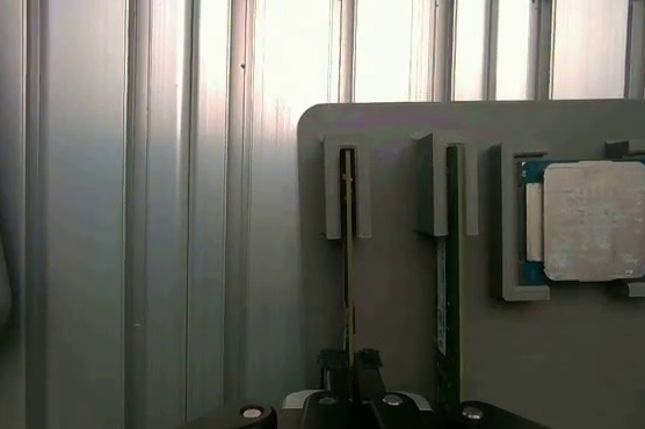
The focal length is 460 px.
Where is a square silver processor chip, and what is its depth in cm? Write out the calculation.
Location: (595, 222)
Edge pixels: (595, 161), (595, 281)
Size in the image = 281 − 161 = 120 px
Physical size ≈ 4.3 cm
Distance = focal length × physical size / size in the image = 460 × 4.3 / 120 = 16.5 cm
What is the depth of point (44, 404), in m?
0.18
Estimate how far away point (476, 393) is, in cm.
17.8
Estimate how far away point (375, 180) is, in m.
0.17
